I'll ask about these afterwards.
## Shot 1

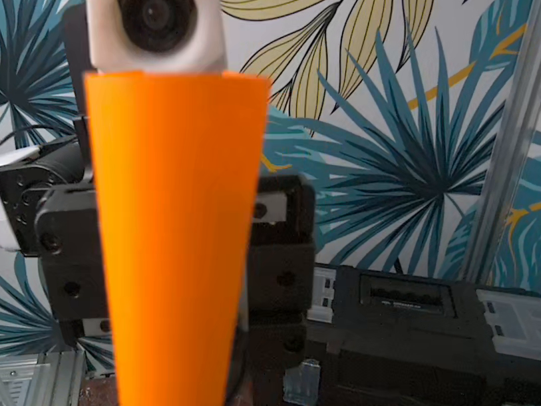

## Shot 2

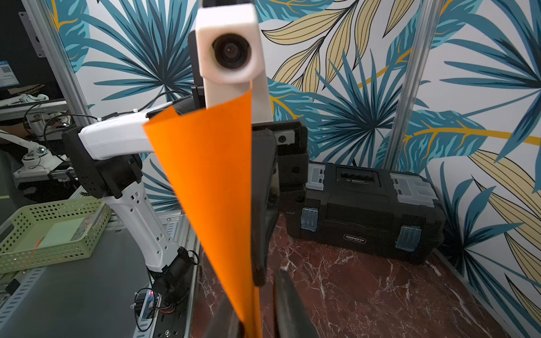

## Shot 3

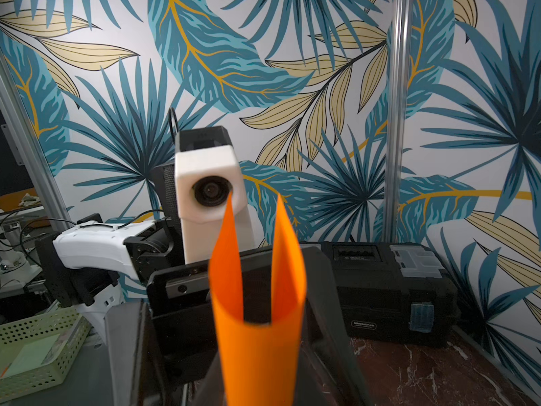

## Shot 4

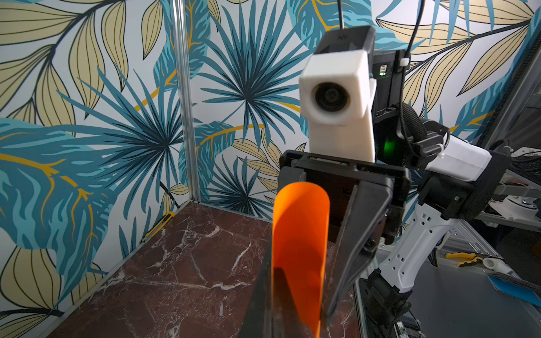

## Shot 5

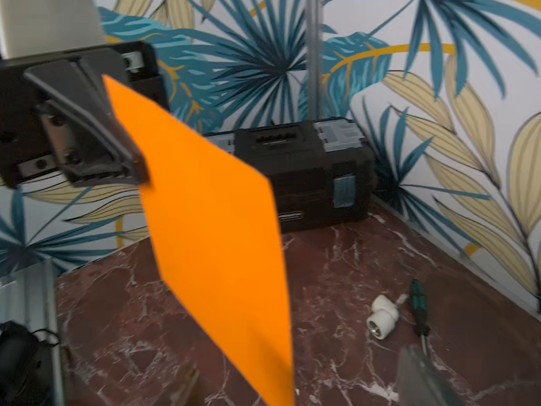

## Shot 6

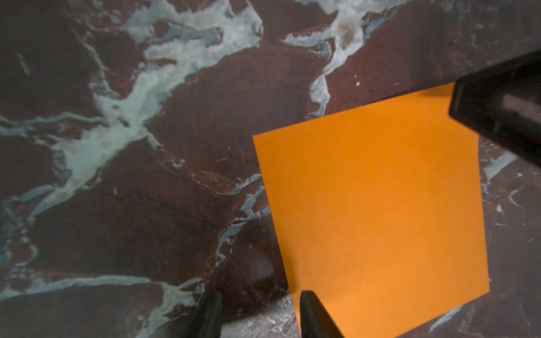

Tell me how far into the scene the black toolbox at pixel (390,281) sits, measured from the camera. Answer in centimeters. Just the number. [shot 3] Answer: 57.7
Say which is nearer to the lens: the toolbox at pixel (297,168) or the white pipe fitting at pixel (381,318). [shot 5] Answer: white pipe fitting
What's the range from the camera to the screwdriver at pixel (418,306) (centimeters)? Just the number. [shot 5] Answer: 58.0
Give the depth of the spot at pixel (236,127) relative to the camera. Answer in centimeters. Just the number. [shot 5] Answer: 87.8
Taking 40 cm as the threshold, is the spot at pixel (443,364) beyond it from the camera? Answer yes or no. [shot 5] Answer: yes
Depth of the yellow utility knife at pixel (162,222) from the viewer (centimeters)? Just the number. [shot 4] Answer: 75.6
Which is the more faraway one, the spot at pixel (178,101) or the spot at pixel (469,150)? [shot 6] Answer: spot at pixel (469,150)
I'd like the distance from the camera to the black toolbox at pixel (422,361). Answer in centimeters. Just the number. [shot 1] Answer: 61.3
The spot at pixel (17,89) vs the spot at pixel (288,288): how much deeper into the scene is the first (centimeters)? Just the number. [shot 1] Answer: 42.0
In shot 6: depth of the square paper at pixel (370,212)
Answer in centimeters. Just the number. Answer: 11.1
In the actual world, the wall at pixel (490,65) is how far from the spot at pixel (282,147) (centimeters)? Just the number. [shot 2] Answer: 63.8
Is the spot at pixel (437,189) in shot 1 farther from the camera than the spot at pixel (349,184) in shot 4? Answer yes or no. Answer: yes
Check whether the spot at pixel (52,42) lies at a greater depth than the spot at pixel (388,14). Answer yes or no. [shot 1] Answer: no
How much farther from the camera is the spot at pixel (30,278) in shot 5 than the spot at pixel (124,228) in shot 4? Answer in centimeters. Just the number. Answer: 15.1
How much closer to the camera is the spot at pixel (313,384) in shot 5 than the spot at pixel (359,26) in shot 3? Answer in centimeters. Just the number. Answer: 9.2
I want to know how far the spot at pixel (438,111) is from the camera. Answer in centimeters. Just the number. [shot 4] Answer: 58.4
